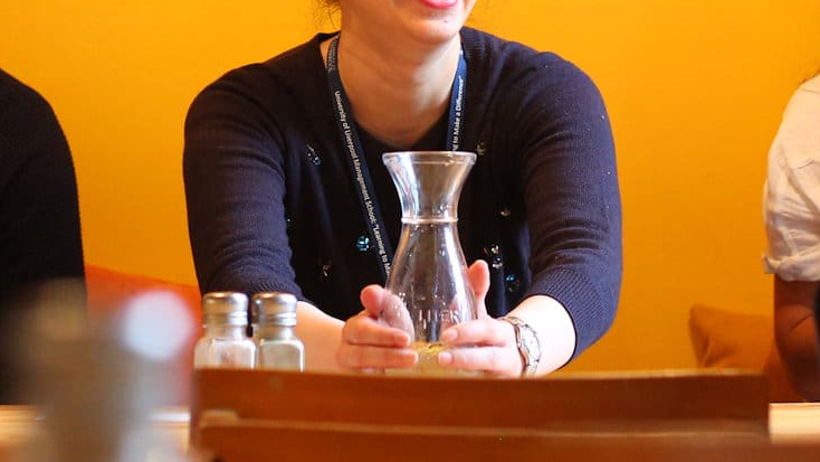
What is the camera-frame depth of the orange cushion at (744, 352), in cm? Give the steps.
Opposite edges: (690, 308), (800, 398)
Physical span across the view ≈ 23.7 cm
Apparent span = √((800 - 690)² + (398 - 308)²) = 142 px
Focal length ≈ 2010 px
Depth = focal length × physical span / apparent span = 2010 × 23.7 / 142 = 335.5 cm
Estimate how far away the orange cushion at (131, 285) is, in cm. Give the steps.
Opposite edges: (86, 283), (201, 306)
Physical span across the view ≈ 19.0 cm
Apparent span = √((201 - 86)² + (306 - 283)²) = 117 px
Depth = focal length × physical span / apparent span = 2010 × 19.0 / 117 = 326.4 cm
